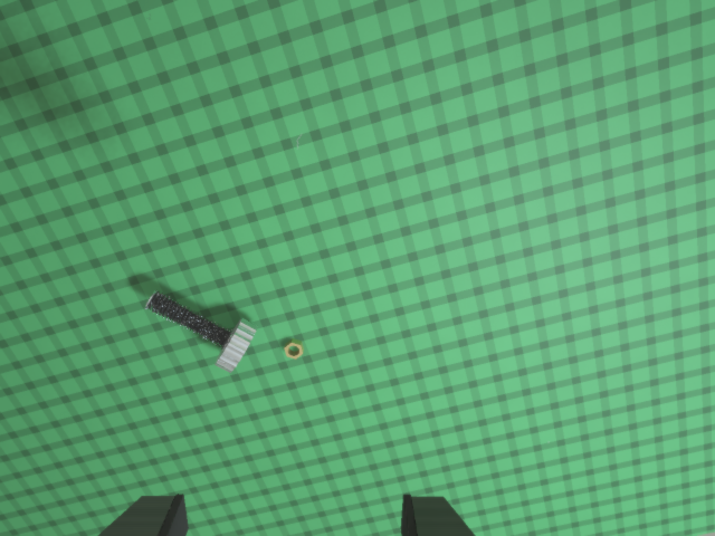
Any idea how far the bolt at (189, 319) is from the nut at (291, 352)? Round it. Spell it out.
Six centimetres.
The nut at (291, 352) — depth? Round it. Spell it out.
Twenty-eight centimetres.
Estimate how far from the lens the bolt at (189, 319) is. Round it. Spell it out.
Twenty-five centimetres.
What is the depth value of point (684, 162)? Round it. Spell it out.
Twenty-four centimetres.
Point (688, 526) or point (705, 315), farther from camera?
Point (688, 526).
